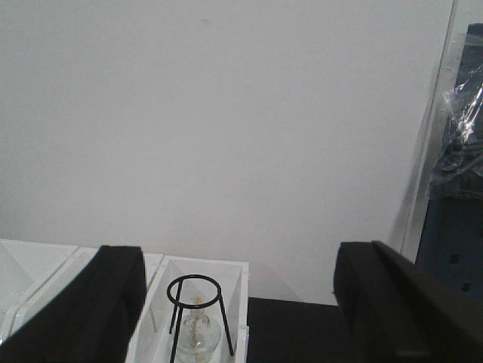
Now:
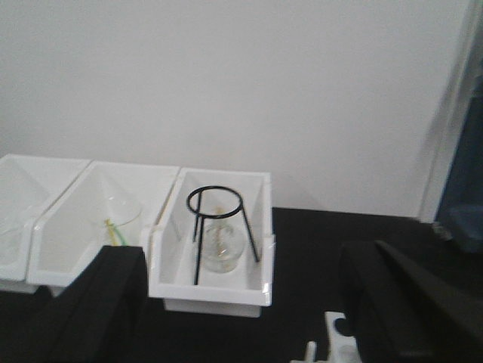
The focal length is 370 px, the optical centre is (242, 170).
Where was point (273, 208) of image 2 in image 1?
[250, 298]
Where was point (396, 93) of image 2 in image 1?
[361, 193]
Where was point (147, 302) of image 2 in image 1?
out of view
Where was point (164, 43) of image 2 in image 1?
[157, 143]
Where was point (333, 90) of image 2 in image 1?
[305, 188]
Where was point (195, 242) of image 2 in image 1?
[171, 333]
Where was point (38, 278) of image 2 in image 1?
out of view
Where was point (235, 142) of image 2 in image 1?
[216, 232]
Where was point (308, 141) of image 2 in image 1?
[284, 233]
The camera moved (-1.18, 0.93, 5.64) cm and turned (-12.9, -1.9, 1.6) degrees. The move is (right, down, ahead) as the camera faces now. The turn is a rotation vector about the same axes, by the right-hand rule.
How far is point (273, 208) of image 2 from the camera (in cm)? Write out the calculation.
In image 1: (250, 298)
Lens distortion: small
With the camera's turn undone = (250, 298) rotated by (12.9, 1.9, -1.6) degrees = (264, 210)
Disparity in x = 264 - 273 = -9 px, too small to triangulate
Depth by eye ≈ 73.7 cm
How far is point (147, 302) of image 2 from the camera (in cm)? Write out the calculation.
In image 1: out of view, so can't triangulate
Depth by eye ≈ 52.4 cm
